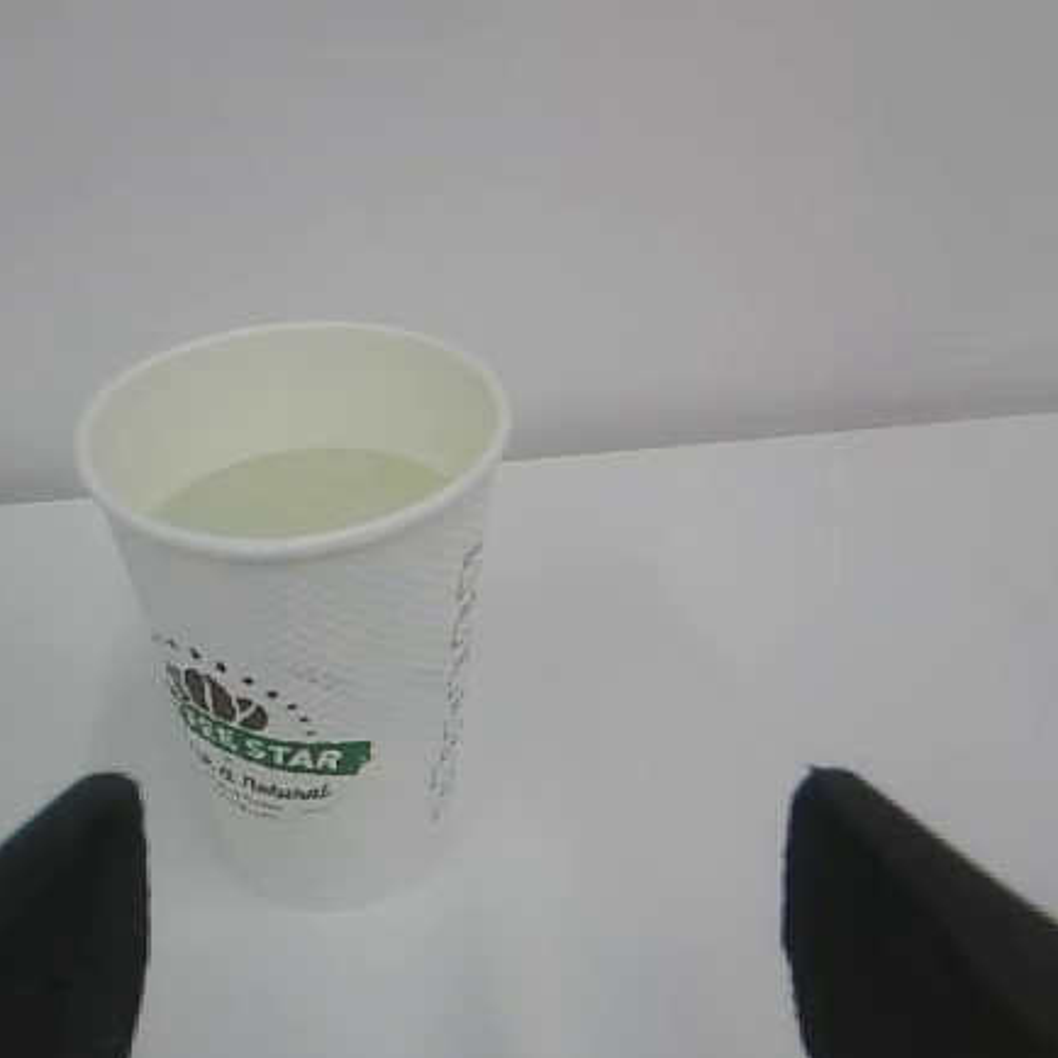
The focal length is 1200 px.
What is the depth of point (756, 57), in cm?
36.8
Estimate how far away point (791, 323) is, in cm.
43.6
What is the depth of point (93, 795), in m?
0.107
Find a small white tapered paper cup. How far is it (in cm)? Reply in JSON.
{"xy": [305, 610], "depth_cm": 20.9}
